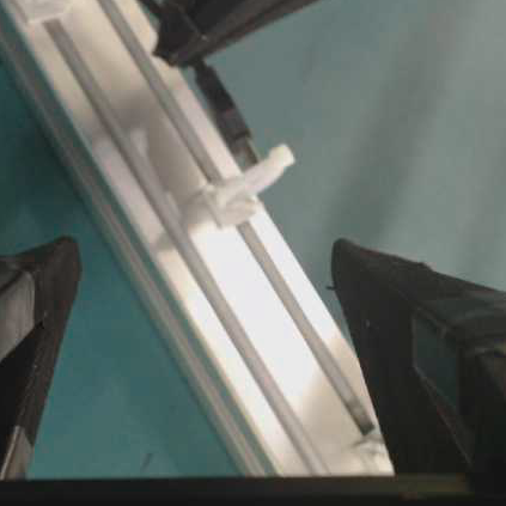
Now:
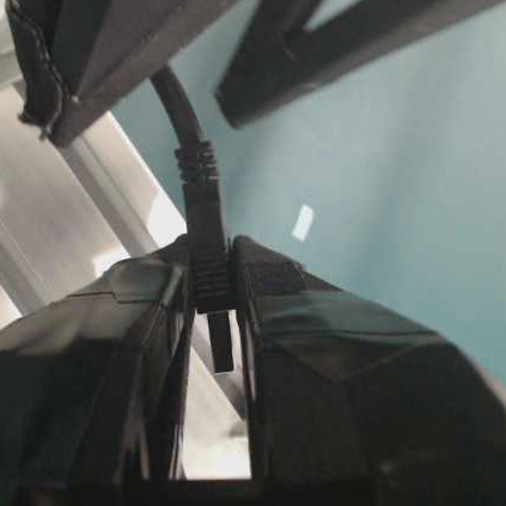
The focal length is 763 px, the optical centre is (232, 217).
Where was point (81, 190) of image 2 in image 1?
[270, 289]
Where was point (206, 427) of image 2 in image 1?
[340, 437]
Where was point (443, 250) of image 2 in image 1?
hidden
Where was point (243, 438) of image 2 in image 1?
[362, 447]
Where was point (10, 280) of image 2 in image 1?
[232, 337]
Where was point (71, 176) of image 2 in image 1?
[264, 280]
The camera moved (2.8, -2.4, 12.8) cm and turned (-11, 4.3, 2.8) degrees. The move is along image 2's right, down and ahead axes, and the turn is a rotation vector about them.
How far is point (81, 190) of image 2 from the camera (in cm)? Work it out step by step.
Same point in image 1: (270, 289)
Lens distortion: small
Without the rotation = (270, 289) rotated by (11, -4.3, -2.8) degrees = (212, 142)
Shift in x = 212 - 81 = 131 px
Pixels from centre = 212 - 232 = -20 px
Depth = (focal length * move right - pixels from centre * move ahead) / shift = (763 * 2.8 - (-20) * 12.8) / 131 = (2136.4 - (-256)) / 131 = 2392.4 / 131 = 18.3 cm
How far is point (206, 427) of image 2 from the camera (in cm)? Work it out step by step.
Same point in image 1: (340, 437)
Lens distortion: small
Without the rotation = (340, 437) rotated by (11, -4.3, -2.8) degrees = (286, 280)
Shift in y = 280 - 427 = -147 px
Pixels from centre = 280 - 217 = 63 px
Depth = (focal length * move down - pixels from centre * move ahead) / shift = (763 * (-2.4) - 63 * 12.8) / (-147) = (-1831.2 - 806.4) / (-147) = -2637.6 / (-147) = 17.9 cm
